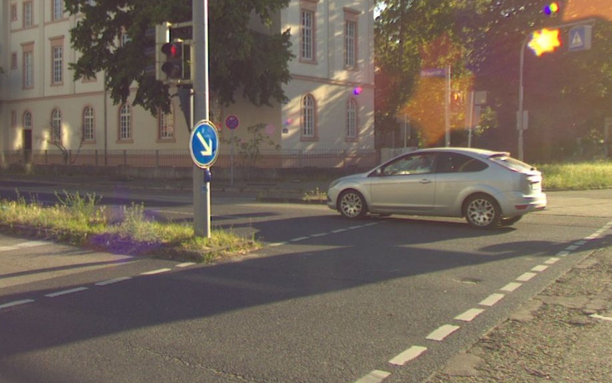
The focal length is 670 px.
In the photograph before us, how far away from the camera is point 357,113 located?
37348 mm

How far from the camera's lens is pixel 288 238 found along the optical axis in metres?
10.9

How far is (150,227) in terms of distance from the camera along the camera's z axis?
10506 mm

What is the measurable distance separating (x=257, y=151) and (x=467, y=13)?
52.4ft

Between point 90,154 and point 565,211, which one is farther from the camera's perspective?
point 90,154

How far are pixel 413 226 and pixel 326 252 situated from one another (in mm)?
3831

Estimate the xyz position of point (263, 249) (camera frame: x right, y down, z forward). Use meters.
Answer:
(-0.61, 0.80, 9.58)

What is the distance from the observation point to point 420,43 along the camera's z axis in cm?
3927

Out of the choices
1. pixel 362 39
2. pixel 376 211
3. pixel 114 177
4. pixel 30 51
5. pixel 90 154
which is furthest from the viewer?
pixel 30 51

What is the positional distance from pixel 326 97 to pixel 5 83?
25.0 metres

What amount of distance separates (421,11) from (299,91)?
12412mm

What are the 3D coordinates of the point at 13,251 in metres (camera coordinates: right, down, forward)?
(-4.24, 0.87, 9.27)

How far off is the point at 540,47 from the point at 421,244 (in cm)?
3130

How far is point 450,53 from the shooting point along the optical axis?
42.9 m

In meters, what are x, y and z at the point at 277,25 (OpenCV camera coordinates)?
(-1.37, -7.62, 31.43)

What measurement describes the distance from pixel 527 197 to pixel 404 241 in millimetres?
3018

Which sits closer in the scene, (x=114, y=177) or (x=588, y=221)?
(x=588, y=221)

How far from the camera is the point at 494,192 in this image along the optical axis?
12.7 metres

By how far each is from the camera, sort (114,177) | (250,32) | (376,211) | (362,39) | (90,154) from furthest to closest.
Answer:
(90,154) → (362,39) → (114,177) → (250,32) → (376,211)

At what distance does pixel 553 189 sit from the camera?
1233 cm

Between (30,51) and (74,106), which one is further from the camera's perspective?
(30,51)

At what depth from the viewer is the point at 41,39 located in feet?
140

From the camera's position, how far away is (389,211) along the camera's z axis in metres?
14.1
